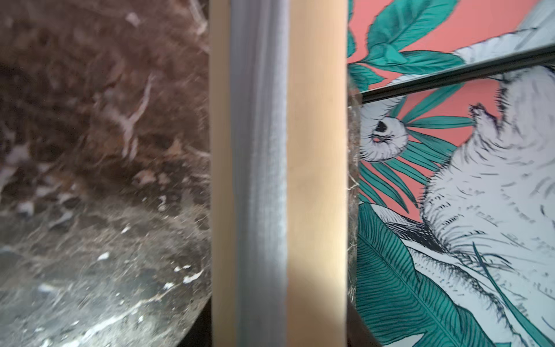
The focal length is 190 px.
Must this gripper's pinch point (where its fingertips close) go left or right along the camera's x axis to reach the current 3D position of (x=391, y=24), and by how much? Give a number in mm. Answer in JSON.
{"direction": "right", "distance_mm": 296}

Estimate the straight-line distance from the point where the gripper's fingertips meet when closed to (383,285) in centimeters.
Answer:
68.8

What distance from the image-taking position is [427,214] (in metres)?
0.579

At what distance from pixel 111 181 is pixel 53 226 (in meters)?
0.039

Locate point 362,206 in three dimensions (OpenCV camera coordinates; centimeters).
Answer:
(32.2, 12.8, 69.7)

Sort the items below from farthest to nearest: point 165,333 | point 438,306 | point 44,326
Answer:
1. point 438,306
2. point 44,326
3. point 165,333

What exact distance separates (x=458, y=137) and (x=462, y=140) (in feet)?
0.049

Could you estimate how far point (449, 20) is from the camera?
455mm

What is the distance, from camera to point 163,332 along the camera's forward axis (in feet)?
0.210

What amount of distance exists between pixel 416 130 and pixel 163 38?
73.9 centimetres

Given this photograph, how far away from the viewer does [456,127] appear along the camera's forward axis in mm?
579

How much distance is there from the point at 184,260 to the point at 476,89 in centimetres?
83.7

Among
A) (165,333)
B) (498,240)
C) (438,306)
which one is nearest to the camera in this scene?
(165,333)

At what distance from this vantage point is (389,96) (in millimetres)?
705

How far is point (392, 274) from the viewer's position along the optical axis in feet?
1.970

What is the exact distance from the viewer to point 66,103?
0.421 feet

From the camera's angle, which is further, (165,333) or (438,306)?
(438,306)

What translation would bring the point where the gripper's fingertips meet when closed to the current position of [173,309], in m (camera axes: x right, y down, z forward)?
(-0.036, -0.003, -0.025)

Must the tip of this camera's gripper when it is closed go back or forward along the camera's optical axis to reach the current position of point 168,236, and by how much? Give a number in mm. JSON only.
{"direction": "forward", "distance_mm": 81}

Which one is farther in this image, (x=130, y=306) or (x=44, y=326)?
(x=130, y=306)

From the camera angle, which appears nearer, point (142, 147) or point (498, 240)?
point (142, 147)

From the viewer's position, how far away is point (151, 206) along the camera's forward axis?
16.6 cm

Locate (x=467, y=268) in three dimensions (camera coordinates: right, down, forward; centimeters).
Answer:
(50.9, 24.4, 50.6)

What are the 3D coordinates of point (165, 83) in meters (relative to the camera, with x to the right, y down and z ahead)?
(-0.097, -0.073, 0.177)

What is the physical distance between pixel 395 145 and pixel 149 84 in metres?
0.732

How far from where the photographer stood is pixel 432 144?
60.6 cm
